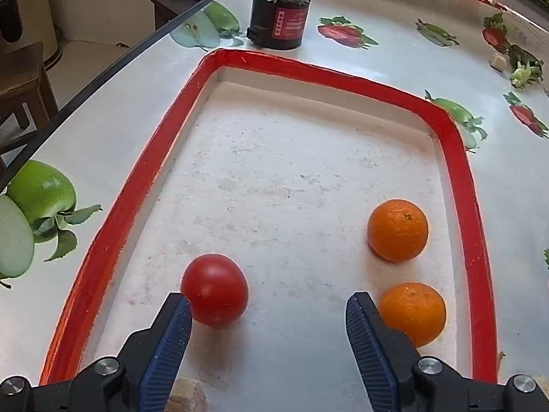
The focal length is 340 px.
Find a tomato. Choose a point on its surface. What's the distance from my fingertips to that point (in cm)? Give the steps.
Where the fingertips would meet: pixel (267, 300), depth ≈ 13.1 cm
Tomato: pixel (212, 284), depth ≈ 14.3 cm
Ahead = object depth - fingertip depth = 14.3 - 13.1 = 1.2 cm
Right of the fingertips ≈ -2.3 cm
Down from the fingertips ≈ -0.4 cm
Distance = √(ahead² + right² + down²) = √(1.2² + (-2.3)² + (-0.4)²) = 2.6 cm
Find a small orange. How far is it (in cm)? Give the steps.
Pixel: (396, 225)
Edge pixels: (398, 199), (398, 262)
Size in the image = 262 - 199 = 63 px
Physical size ≈ 3.5 cm
Depth = focal length × physical size / size in the image = 340 × 3.5 / 63 = 18.9 cm
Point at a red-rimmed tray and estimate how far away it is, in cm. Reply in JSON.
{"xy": [106, 264], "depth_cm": 15.0}
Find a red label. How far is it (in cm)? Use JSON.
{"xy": [289, 23], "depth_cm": 29.6}
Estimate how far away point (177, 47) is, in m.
0.270
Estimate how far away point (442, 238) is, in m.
0.208
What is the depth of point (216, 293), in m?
0.142
